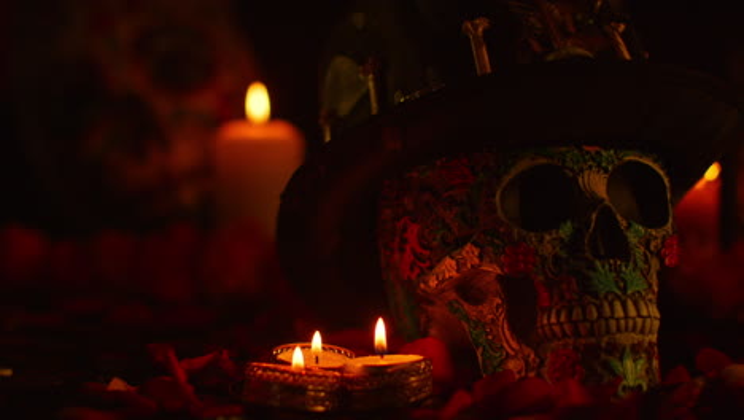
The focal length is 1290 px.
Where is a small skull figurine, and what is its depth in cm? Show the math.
Position in the image: (534, 258)
Edge pixels: (379, 226), (655, 287)
Apparent span = √((655 - 379)² + (287 - 226)²) = 283 px
Actual span ≈ 13.6 cm
Depth = focal length × actual span / apparent span = 1290 × 13.6 / 283 = 62.0 cm
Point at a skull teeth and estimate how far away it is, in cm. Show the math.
Position in the image: (600, 318)
Edge pixels: (538, 326), (658, 314)
Apparent span = √((658 - 538)² + (326 - 314)²) = 121 px
Actual span ≈ 5.6 cm
Depth = focal length × actual span / apparent span = 1290 × 5.6 / 121 = 59.7 cm
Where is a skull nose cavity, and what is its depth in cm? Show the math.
Position in the image: (608, 237)
Edge pixels: (600, 209), (614, 258)
Apparent span = √((614 - 600)² + (258 - 209)²) = 51 px
Actual span ≈ 2.4 cm
Depth = focal length × actual span / apparent span = 1290 × 2.4 / 51 = 60.7 cm
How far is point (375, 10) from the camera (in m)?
0.670
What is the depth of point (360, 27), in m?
0.680
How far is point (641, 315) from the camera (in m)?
0.601
